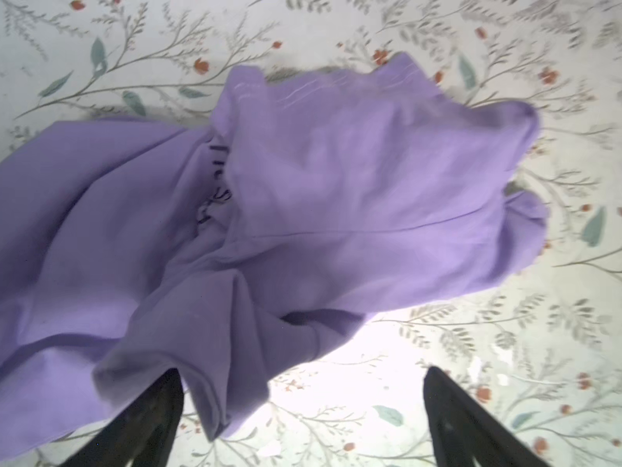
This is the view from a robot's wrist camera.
What is the direct line distance between point column 21, row 35 and point column 518, row 151?
(A) 8 inches
(B) 5 inches
(C) 22 inches
(D) 13 inches
Answer: D
Of point column 518, row 151 and point column 21, row 35, which sits deeper in the scene?
(A) point column 21, row 35
(B) point column 518, row 151
Answer: A
the camera and point column 243, row 97 less than 2 inches apart?
(A) No
(B) Yes
Answer: A
Let me know the depth of point column 98, row 30.
(A) 4 inches
(B) 7 inches
(C) 14 inches
Answer: B
